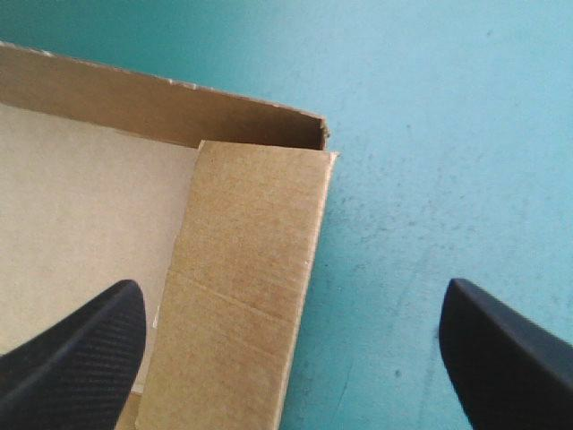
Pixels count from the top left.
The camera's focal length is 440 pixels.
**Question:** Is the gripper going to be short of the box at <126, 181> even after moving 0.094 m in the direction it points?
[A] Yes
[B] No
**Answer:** [A]

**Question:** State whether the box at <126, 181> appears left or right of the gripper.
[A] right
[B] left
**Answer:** [B]

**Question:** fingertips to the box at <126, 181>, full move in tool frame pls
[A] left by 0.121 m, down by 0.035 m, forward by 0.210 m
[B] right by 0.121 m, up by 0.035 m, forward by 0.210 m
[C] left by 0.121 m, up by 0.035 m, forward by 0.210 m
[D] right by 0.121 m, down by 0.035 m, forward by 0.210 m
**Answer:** [A]

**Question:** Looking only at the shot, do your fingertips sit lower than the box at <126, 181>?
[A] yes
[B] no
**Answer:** [A]

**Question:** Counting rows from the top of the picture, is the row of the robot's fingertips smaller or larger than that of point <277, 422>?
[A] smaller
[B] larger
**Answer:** [A]

